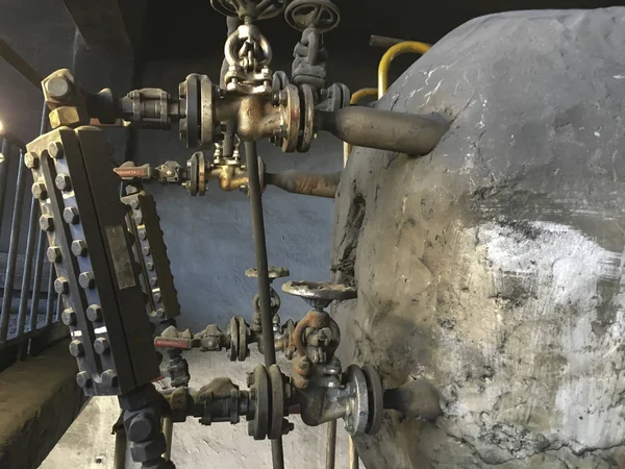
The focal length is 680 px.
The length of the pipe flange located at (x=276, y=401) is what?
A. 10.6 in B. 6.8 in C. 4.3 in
C. 4.3 in
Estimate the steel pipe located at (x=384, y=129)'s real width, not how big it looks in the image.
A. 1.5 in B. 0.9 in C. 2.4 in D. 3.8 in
C. 2.4 in
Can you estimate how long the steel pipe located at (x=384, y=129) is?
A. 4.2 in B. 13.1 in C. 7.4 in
C. 7.4 in
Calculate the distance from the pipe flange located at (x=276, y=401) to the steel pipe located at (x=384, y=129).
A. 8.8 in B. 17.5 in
B. 17.5 in
